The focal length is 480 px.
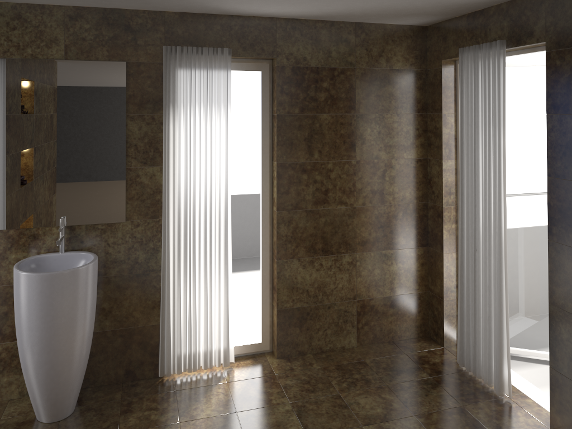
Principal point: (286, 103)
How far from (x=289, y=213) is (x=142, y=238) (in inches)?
41.1

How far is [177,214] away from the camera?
3.29m

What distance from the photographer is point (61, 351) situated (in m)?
2.73

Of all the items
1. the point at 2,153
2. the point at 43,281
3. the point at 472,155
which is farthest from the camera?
the point at 472,155

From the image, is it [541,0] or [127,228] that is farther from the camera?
[127,228]

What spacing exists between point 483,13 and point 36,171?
3.12 metres

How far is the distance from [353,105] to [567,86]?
1.50 metres

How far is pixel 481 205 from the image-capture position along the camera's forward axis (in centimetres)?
326

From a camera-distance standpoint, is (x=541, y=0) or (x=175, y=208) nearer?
(x=541, y=0)

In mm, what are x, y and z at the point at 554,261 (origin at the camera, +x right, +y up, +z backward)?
(1503, -886, -2703)

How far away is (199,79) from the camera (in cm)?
337

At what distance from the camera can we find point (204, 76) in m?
3.37

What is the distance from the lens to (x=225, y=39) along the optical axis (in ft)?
11.3

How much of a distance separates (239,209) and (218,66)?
310cm

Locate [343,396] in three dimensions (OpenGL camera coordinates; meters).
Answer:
(0.36, -1.85, -3.05)

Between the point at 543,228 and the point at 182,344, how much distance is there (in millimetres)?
2720

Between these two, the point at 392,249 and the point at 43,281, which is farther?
the point at 392,249

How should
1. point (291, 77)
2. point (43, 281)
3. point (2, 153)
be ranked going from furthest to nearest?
point (291, 77) → point (2, 153) → point (43, 281)

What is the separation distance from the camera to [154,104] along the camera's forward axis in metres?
3.31

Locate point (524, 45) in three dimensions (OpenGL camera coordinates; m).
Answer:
(1.44, 0.35, -2.92)

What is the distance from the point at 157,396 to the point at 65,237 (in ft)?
3.82

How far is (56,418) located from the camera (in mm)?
2797

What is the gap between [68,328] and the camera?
2745mm
